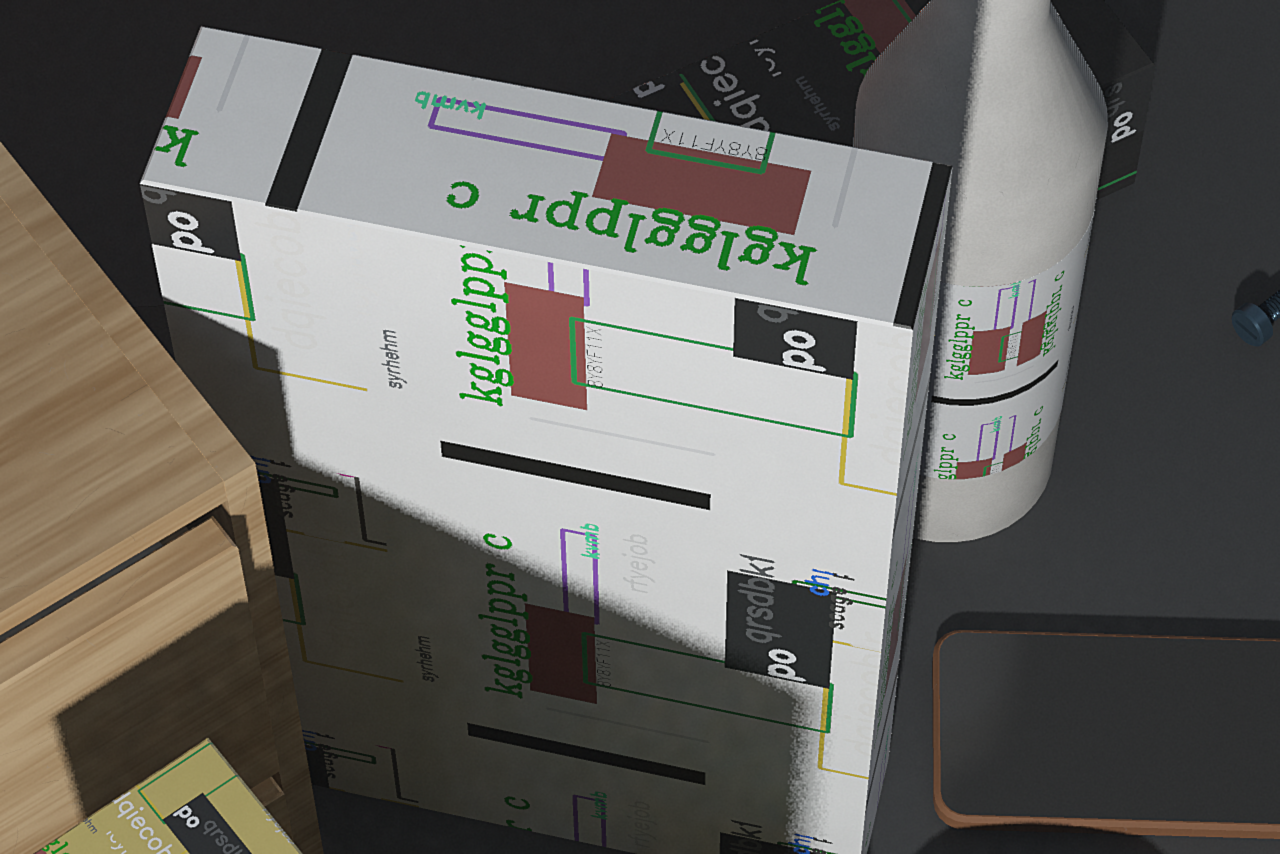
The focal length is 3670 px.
line length the box at (562, 437) to the spot at pixel (86, 15) ... 45.9 cm.
viewer distance to the box at (562, 437) ... 98.0 cm.
depth at the spot at pixel (532, 830) ... 118.3 cm.
camera-to-spot at pixel (86, 15) distance ... 137.0 cm.
depth to the spot at pixel (318, 496) ... 103.7 cm.
